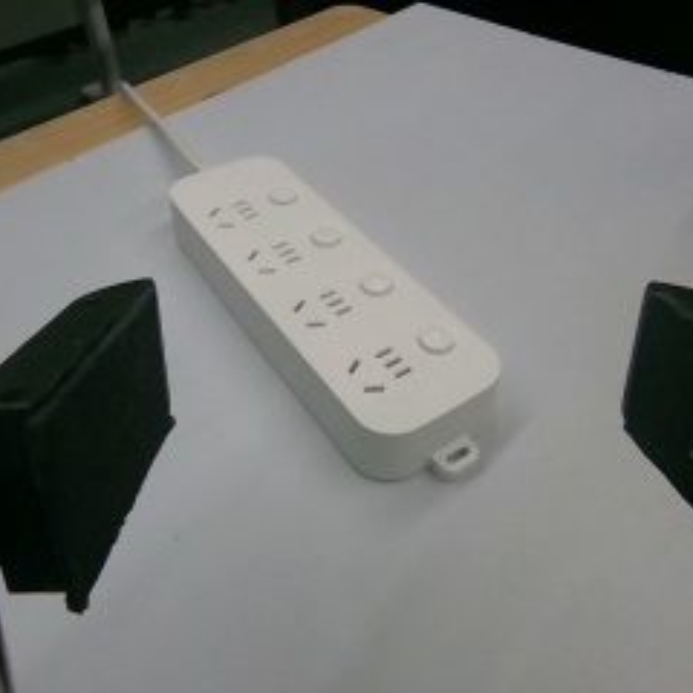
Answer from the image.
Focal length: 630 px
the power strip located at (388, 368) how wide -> 7.4 cm.
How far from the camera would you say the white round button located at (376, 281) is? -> 28.3 cm.
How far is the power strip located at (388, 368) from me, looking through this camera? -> 25.0 cm.
